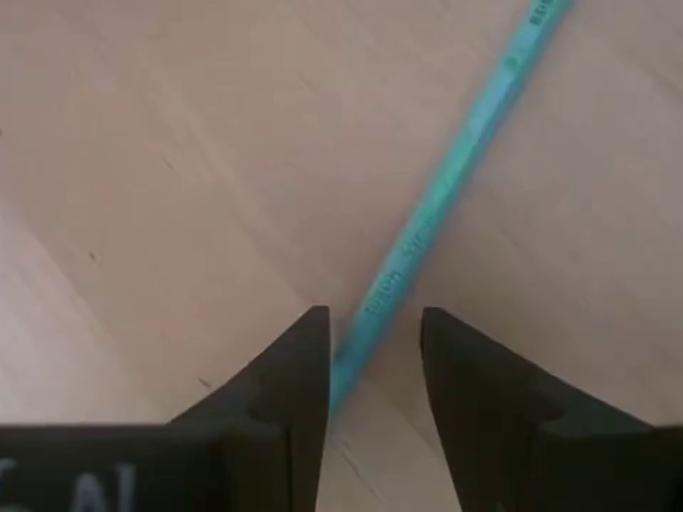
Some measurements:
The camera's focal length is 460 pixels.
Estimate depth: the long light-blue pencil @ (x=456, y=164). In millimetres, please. Seen from the camera, the long light-blue pencil @ (x=456, y=164) lies at a depth of 106 millimetres.
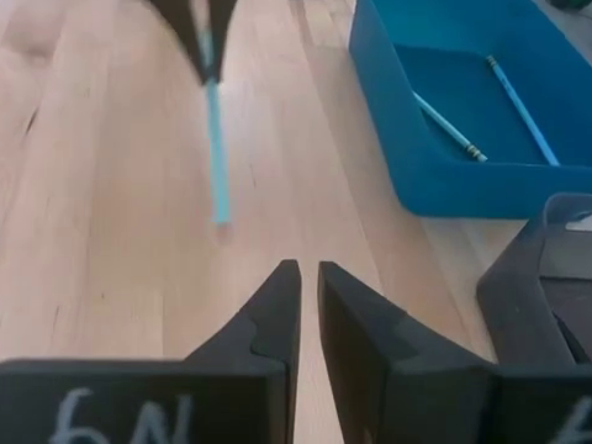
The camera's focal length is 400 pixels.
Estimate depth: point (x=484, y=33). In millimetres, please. Seen from the camera, point (x=484, y=33) lies at a depth of 449 millimetres.
